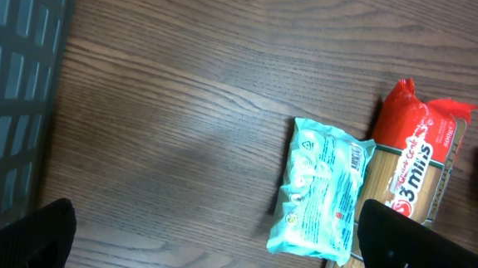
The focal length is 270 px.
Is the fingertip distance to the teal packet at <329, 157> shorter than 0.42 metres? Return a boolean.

True

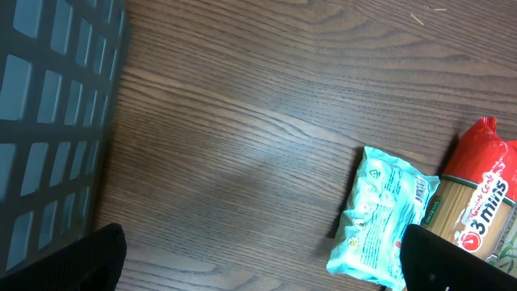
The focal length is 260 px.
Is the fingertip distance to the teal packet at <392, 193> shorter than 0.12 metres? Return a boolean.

False

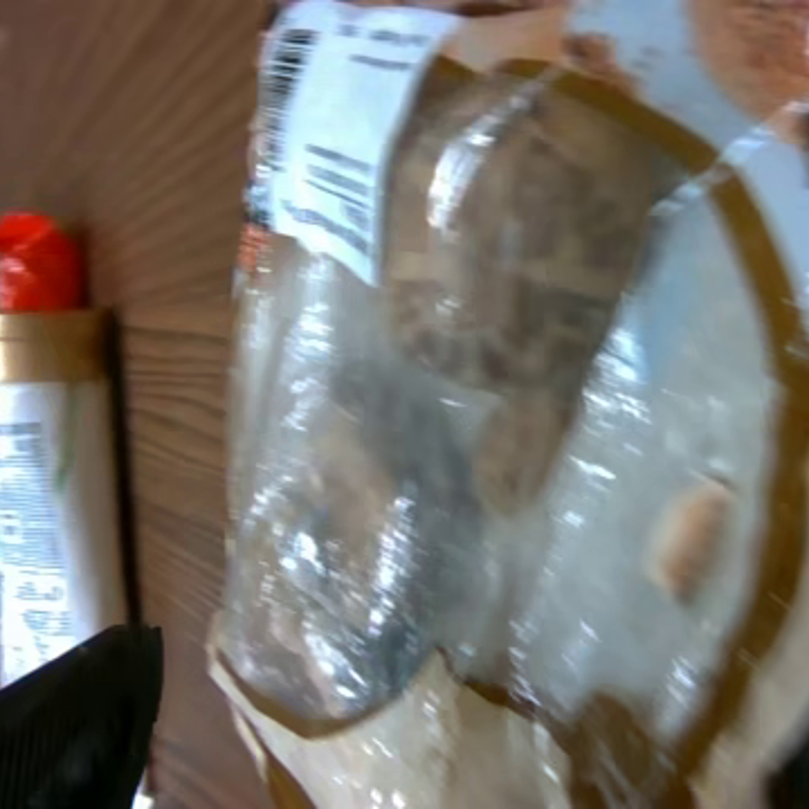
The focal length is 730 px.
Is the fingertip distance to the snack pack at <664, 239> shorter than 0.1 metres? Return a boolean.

True

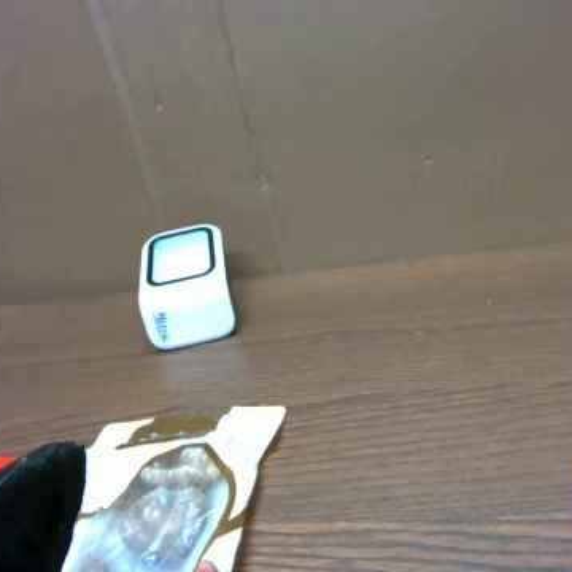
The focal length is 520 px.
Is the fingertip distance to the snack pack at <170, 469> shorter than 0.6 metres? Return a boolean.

True

